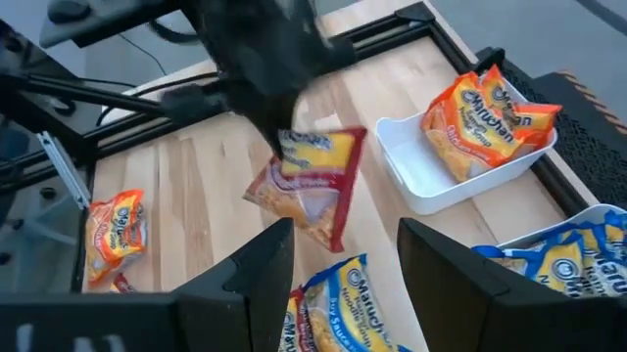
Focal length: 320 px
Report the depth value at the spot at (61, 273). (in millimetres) 1543 millimetres.
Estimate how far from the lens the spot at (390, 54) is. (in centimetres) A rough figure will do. 62 centimetres.
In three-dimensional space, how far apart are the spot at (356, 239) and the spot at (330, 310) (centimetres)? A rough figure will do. 12 centimetres.
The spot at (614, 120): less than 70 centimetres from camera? No.
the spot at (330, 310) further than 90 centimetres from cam No.
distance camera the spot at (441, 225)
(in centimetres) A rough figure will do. 44 centimetres.
